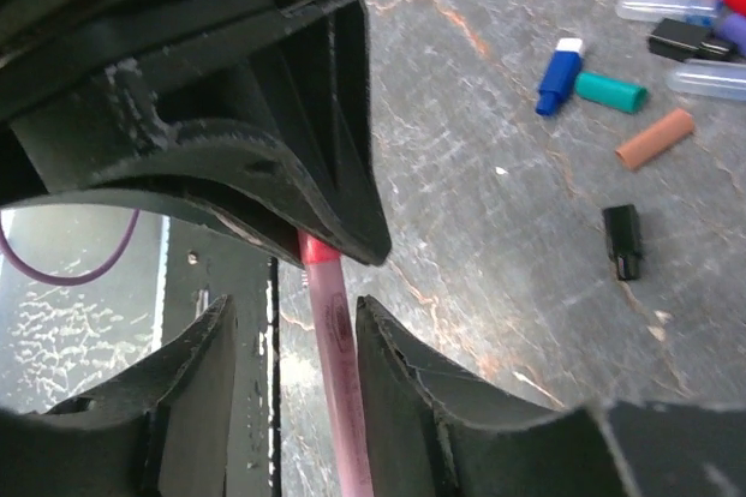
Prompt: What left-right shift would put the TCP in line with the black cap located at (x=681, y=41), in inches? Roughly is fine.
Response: right 7 in

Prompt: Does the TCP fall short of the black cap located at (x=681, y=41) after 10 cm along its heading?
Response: yes

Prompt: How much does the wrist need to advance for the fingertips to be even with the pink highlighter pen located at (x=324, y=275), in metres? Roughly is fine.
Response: 0.01 m

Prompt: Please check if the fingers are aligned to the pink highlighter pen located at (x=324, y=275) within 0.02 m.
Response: yes

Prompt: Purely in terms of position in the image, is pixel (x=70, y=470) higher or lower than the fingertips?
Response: lower

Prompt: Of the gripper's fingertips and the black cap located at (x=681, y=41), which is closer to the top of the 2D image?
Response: the black cap located at (x=681, y=41)

